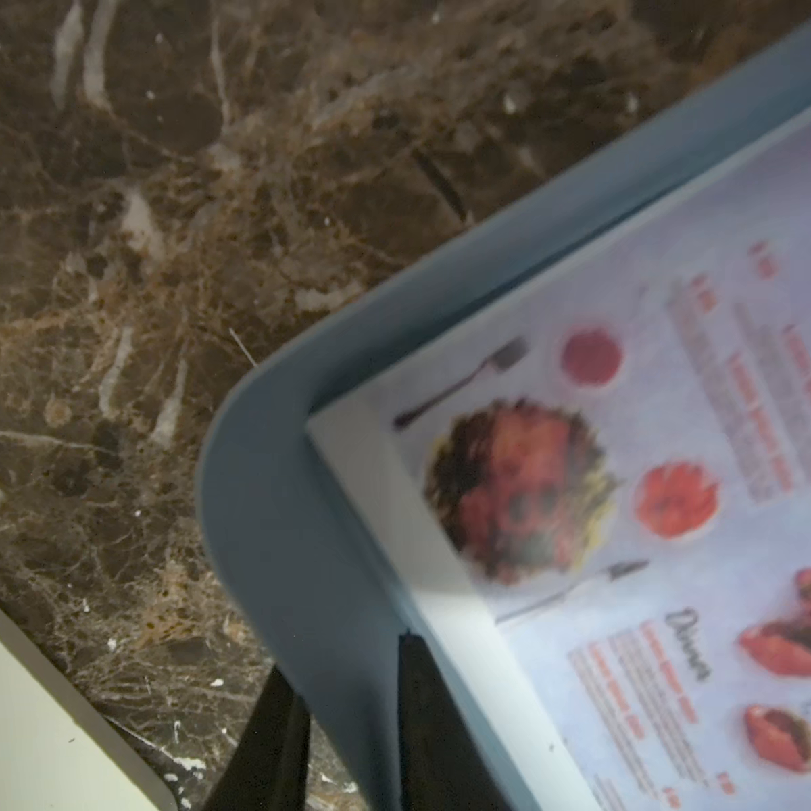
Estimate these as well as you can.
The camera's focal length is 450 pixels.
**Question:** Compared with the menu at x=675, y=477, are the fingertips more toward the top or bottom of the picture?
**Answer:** Bottom

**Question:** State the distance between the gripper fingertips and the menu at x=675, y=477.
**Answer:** About 3.0 in

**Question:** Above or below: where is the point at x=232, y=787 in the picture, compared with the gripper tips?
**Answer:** Below

